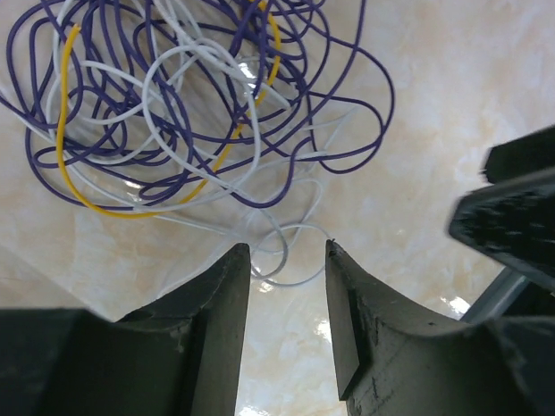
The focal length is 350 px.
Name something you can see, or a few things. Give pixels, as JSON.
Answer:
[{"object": "cables", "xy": [181, 99]}]

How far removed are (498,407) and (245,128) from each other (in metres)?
0.163

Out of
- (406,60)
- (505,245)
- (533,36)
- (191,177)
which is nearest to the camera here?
(505,245)

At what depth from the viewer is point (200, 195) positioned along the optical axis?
18.1cm

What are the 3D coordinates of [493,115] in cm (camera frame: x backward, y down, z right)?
(-22.3, -6.0, 14.1)

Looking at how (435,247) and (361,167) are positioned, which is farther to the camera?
(435,247)

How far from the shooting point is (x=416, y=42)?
7.74 inches

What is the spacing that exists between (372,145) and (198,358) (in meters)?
0.164

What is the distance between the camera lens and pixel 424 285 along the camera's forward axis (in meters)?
0.238

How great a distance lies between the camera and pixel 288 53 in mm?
177

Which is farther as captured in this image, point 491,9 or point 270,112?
point 491,9

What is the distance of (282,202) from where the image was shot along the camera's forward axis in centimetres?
19.5

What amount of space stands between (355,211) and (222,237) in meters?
0.081

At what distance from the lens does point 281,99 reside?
0.580 ft

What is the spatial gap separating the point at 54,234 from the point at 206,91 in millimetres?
100

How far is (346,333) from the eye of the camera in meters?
0.091

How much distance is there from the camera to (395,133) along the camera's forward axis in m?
0.206

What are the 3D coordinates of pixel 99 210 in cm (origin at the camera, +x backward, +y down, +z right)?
(-16.0, 0.1, -8.1)
